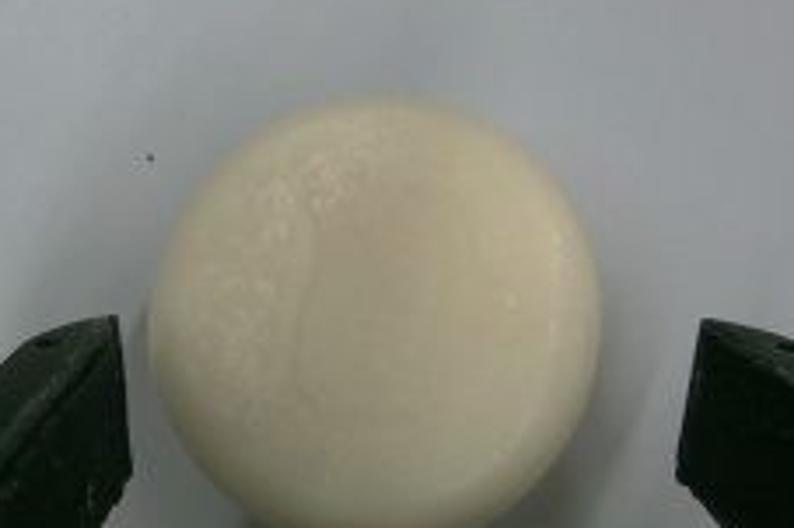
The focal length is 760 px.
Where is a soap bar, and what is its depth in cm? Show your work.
Position in the image: (379, 302)
Edges: (218, 484), (537, 165)
Span in the image = sqrt((537 - 218)^2 + (484 - 165)^2) = 451 px
Real span ≈ 6.3 cm
Distance from the camera = focal length * real span / span in the image = 760 * 6.3 / 451 = 10.6 cm
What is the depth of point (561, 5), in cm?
15.2
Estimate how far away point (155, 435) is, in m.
0.140
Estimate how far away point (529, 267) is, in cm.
10.3
